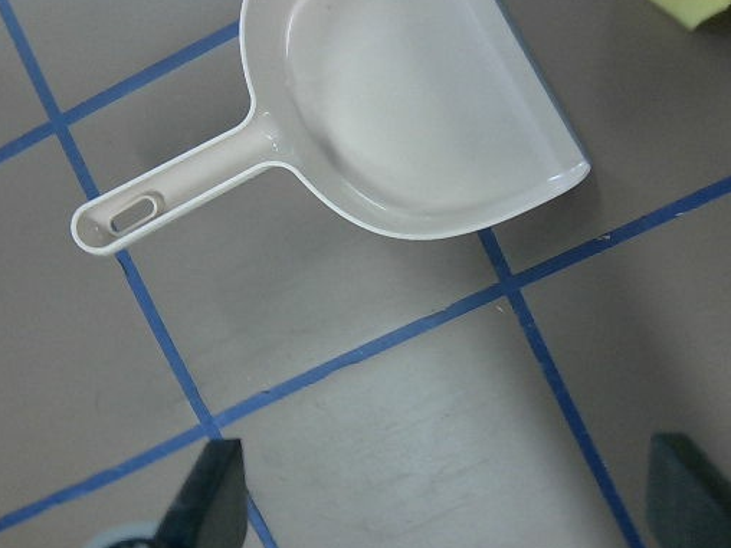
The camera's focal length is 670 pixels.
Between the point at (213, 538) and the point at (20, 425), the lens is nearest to the point at (213, 538).
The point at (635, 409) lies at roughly 447 millimetres from the camera.
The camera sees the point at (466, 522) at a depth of 471 millimetres.
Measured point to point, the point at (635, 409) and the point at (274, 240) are 273 millimetres apart.
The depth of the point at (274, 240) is 472 millimetres.
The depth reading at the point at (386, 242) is 461 millimetres.
